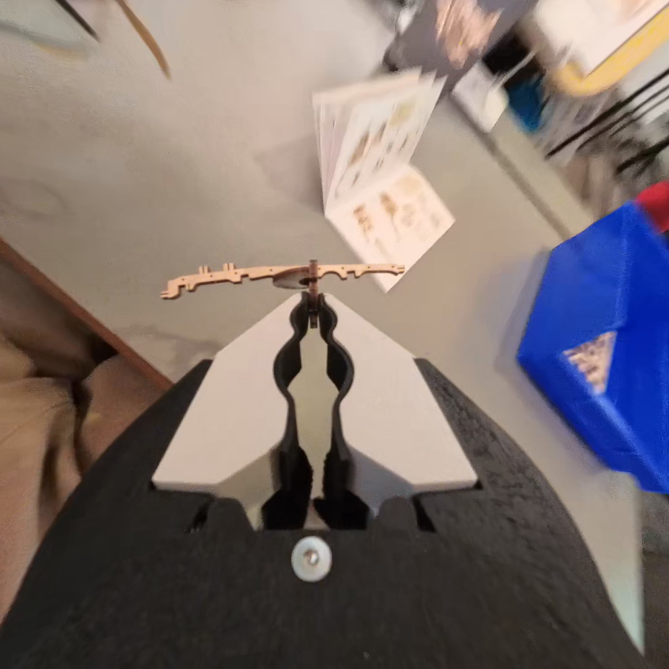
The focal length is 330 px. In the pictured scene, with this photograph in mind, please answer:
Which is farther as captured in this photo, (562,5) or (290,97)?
(562,5)

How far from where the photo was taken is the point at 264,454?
0.068 metres

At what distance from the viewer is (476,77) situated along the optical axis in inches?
22.94

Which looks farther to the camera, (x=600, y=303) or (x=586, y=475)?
(x=586, y=475)

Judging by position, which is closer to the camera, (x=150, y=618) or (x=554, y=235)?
(x=150, y=618)

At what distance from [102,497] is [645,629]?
5.253 feet

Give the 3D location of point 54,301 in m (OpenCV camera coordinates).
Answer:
(-0.201, -0.024, 0.225)

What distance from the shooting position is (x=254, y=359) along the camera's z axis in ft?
0.309

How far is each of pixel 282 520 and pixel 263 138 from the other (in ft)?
0.976

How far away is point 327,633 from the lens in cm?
4.3

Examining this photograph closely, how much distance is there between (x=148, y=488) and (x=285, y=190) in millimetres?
266

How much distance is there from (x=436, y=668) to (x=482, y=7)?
578mm

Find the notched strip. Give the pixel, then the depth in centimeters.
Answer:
(255,275), 15.4 centimeters

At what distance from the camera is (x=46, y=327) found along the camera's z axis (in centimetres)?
22.0

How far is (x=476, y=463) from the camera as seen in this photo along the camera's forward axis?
0.069 meters

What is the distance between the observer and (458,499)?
0.207 ft

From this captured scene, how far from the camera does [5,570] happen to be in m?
0.166

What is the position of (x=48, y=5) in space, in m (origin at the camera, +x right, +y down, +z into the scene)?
(-0.100, -0.114, 0.108)
